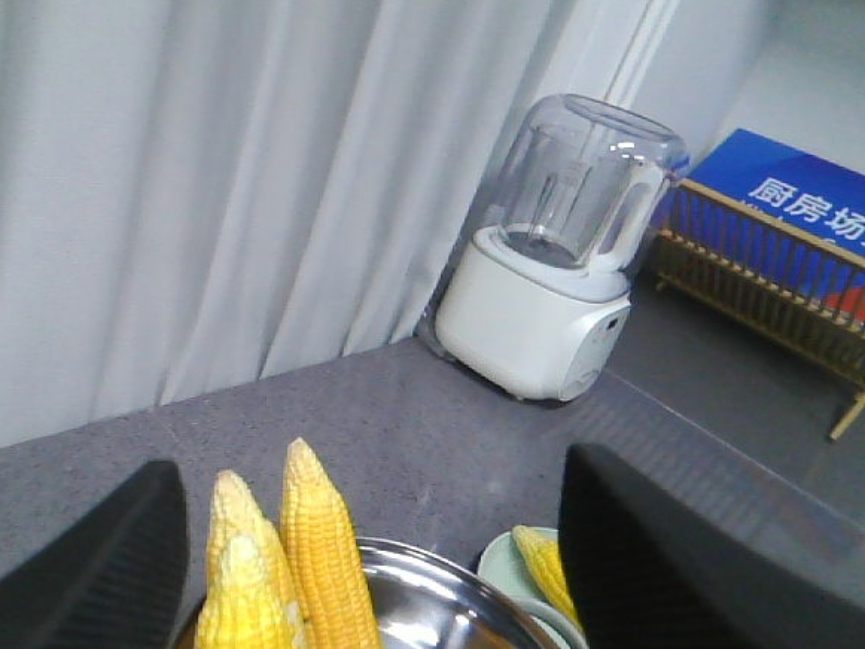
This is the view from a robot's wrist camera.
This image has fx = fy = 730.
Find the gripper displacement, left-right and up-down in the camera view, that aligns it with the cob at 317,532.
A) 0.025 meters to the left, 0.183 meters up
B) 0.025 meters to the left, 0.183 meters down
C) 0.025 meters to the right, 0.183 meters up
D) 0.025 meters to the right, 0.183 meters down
B

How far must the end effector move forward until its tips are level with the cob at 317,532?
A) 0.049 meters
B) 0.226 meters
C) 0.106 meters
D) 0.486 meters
B

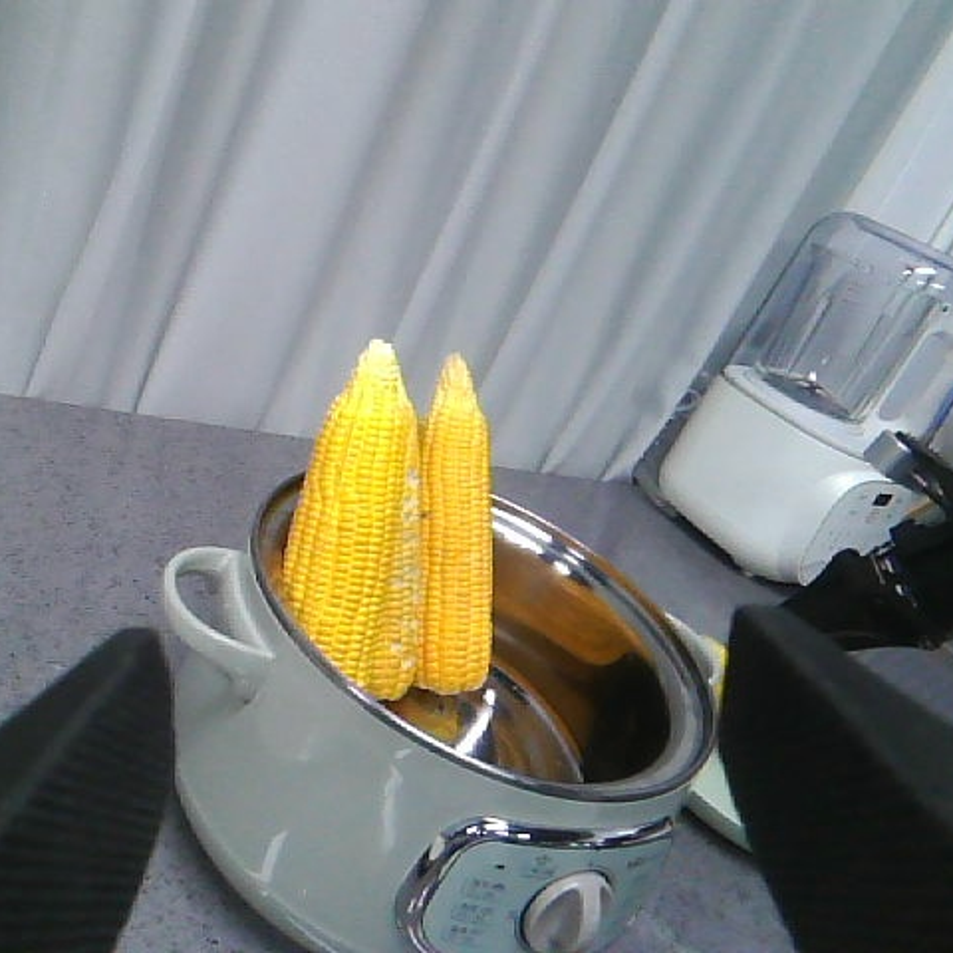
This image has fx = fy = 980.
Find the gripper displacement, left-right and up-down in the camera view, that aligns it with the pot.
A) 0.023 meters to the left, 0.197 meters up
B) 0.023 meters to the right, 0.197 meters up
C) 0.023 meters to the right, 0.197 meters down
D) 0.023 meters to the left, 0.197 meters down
C

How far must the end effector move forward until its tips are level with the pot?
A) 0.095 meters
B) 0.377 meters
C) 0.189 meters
C

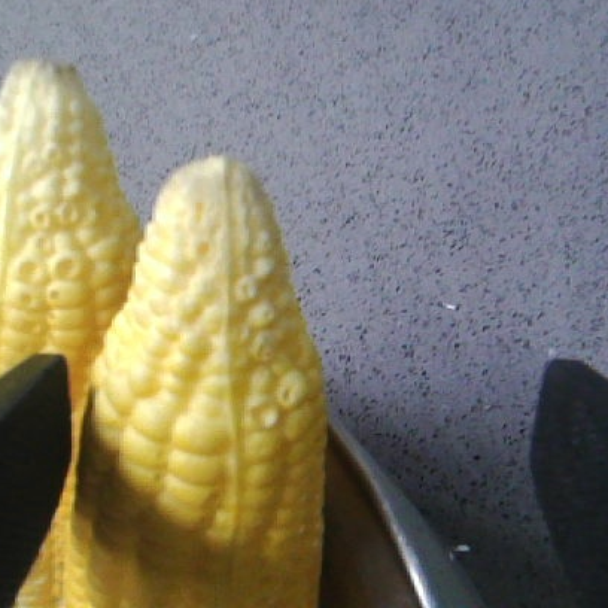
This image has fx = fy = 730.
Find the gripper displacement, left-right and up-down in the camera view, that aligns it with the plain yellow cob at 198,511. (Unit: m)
0.016 meters to the left, 0.006 meters down

